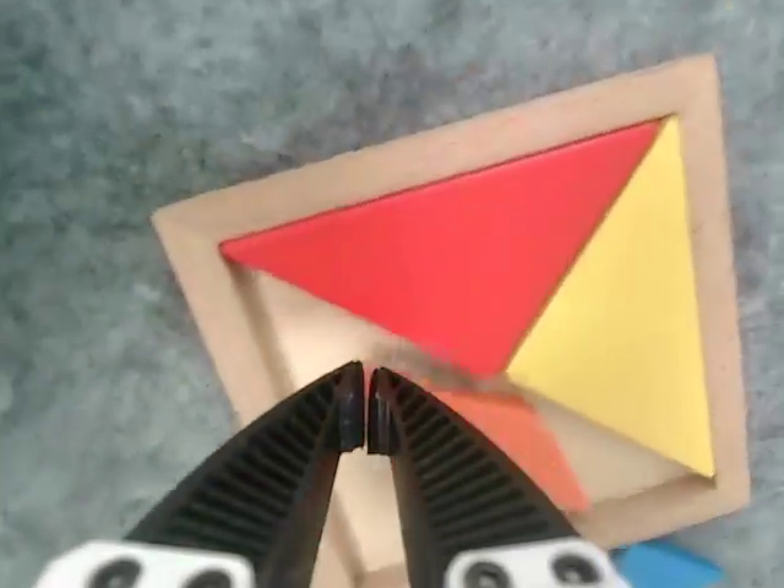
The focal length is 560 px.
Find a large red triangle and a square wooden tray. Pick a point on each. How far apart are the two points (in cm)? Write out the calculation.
Large red triangle: at (453, 262), depth ≈ 12.5 cm
Square wooden tray: at (273, 337), depth ≈ 13.1 cm
Difference in the image plane ≈ 4.5 cm
Depth difference = 13.1 - 12.5 = 0.6 cm
Straight-line distance = √(difference in the image plane² + depth difference²) = √(4.5² + 0.6²) = 4.5 cm
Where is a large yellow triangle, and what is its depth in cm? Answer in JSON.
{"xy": [610, 349], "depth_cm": 13.6}
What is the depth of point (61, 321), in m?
0.13
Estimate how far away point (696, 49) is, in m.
0.12
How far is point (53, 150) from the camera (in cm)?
11.8
